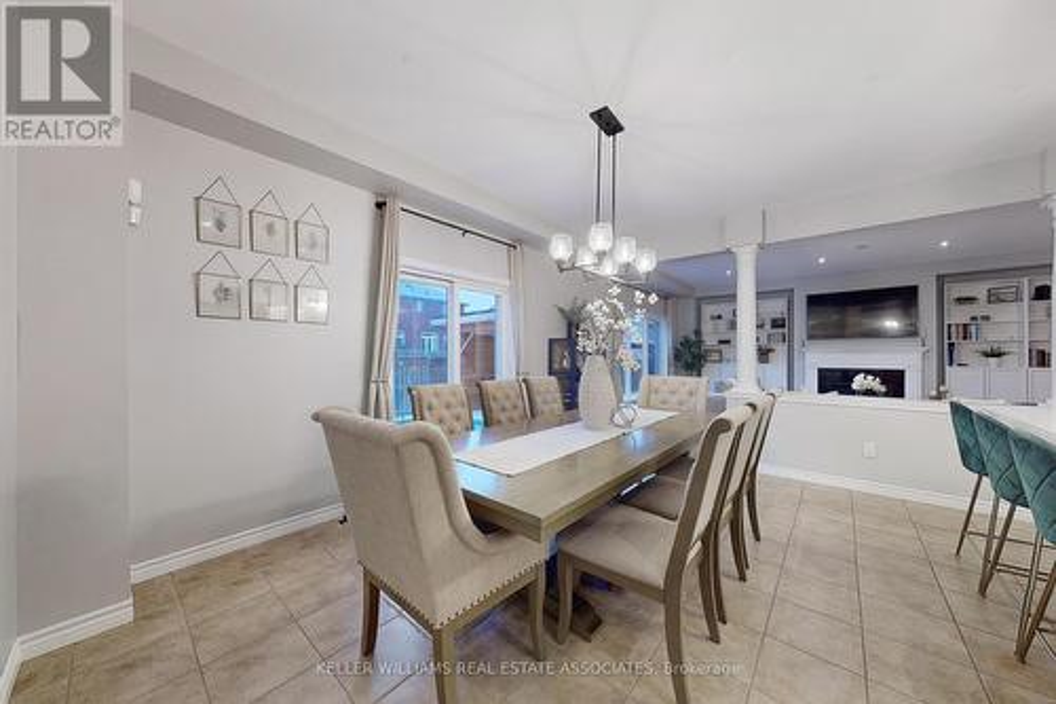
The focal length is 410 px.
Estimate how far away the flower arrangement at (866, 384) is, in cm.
402.0
